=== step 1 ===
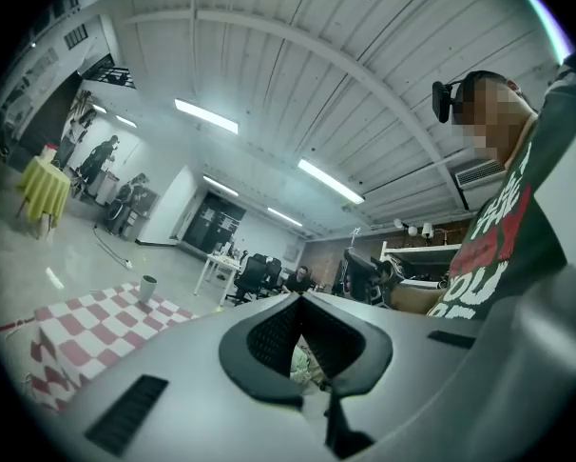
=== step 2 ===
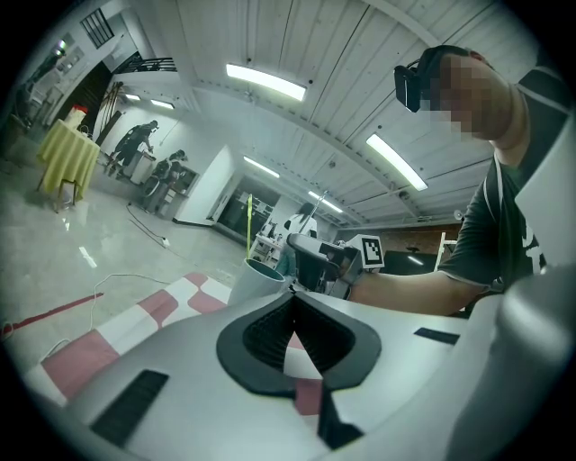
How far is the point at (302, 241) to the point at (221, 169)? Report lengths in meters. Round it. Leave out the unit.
4.0
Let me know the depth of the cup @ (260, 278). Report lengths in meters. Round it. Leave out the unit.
0.2
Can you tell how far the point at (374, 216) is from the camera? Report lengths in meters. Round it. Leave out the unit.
3.8
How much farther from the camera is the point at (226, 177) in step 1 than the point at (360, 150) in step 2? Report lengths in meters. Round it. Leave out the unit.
2.0
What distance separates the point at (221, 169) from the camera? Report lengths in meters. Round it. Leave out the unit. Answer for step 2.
3.3
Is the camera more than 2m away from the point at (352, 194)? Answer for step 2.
Yep.
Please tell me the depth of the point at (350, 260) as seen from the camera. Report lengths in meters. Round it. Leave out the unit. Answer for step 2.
0.2
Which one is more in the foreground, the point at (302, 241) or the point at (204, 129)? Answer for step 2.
point at (302, 241)
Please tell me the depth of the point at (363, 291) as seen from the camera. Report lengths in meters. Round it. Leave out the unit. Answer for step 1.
0.3
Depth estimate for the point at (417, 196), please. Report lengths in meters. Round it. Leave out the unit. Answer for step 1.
1.8
